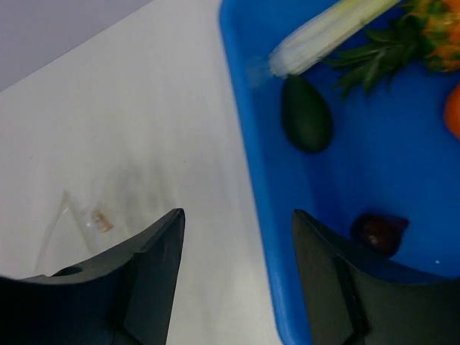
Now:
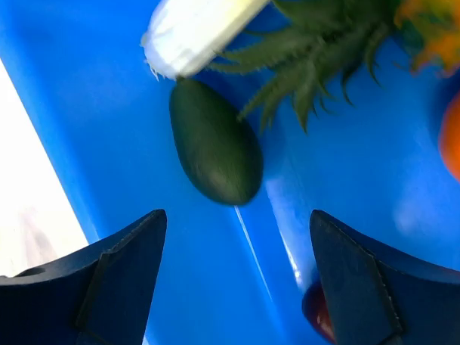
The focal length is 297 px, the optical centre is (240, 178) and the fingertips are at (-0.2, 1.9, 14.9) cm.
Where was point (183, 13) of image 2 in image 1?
[306, 37]
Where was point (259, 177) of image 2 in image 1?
[330, 134]
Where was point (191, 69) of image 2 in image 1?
[298, 70]
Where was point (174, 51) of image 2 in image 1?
[293, 57]
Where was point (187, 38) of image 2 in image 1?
[304, 50]
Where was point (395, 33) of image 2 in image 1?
[420, 49]
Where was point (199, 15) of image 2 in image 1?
[315, 37]
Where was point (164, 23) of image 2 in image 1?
[291, 42]
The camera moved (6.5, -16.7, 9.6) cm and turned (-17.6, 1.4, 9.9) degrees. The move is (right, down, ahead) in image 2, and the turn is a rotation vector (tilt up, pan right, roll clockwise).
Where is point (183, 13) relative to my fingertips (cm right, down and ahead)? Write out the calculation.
Match in image 1: (306, 37)
Lens distortion: small
Without the rotation = (306, 37) rotated by (17.6, -1.4, -9.9) degrees = (273, -109)
Shift in y = -109 - 13 = -122 px
Pixels from centre = -109 - 178 = -287 px
Depth = (focal length * move down - pixels from centre * move ahead) / shift = (297 * (-16.7) - (-287) * 9.6) / (-122) = (-4959.9 - (-2755.2)) / (-122) = -2204.7 / (-122) = 18.1 cm
Right of the camera = (x - centre x) * depth / focal length = (183 - 240) * 18.1 / 297 = -3.5 cm
Down from the camera = (y - centre y) * depth / focal length = (13 - 178) * 18.1 / 297 = -10.1 cm
Offset = (right, down, depth) - fingertips = (-3.5, -10.1, 18.1) - (-0.2, 1.9, 14.9) = (-3.3, -12.0, 3.2) cm
If I closed now, would that point be between the fingertips? no
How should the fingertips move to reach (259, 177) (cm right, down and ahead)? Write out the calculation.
Match in image 1: (330, 134)
Lens distortion: small
Without the rotation = (330, 134) rotated by (17.6, -1.4, -9.9) degrees = (313, 18)
Shift in y = 18 - 177 = -159 px
Pixels from centre = 18 - 178 = -160 px
Depth = (focal length * move down - pixels from centre * move ahead) / shift = (297 * (-16.7) - (-160) * 9.6) / (-159) = (-4959.9 - (-1536)) / (-159) = -3423.9 / (-159) = 21.5 cm
Right of the camera = (x - centre x) * depth / focal length = (259 - 240) * 21.5 / 297 = 1.4 cm
Down from the camera = (y - centre y) * depth / focal length = (177 - 178) * 21.5 / 297 = -0.1 cm
Offset = (right, down, depth) - fingertips = (1.4, -0.1, 21.5) - (-0.2, 1.9, 14.9) = (1.6, -2.0, 6.6) cm
If I closed now, would that point be between the fingertips? no
